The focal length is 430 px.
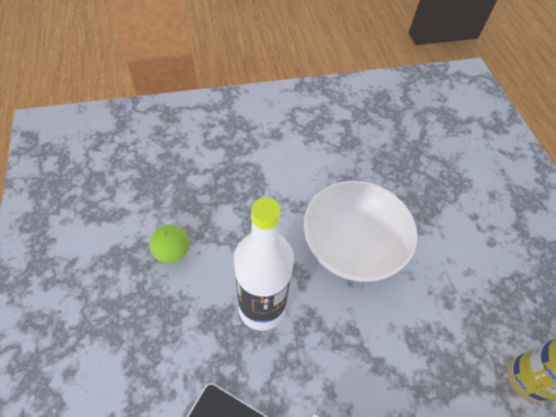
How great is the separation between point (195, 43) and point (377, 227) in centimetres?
189.7

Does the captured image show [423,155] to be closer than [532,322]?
No

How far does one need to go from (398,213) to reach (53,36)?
227.9 centimetres

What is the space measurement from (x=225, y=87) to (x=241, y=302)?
1.778ft

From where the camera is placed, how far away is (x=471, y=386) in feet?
2.149

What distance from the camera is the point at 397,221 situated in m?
0.768

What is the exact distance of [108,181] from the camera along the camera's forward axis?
2.706 feet

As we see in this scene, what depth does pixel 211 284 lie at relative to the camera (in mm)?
723

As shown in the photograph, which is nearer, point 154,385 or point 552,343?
point 552,343

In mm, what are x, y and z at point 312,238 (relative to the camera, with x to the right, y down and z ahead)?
(59, 52, 748)

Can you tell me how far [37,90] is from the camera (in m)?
2.083

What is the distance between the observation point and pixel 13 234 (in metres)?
0.756

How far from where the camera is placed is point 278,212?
0.450m

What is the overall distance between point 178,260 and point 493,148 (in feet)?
2.239

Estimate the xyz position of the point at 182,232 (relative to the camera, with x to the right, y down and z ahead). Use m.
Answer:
(-0.159, 0.040, 0.716)

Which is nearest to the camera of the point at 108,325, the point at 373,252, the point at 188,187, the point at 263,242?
the point at 263,242

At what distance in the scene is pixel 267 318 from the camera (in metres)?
0.637
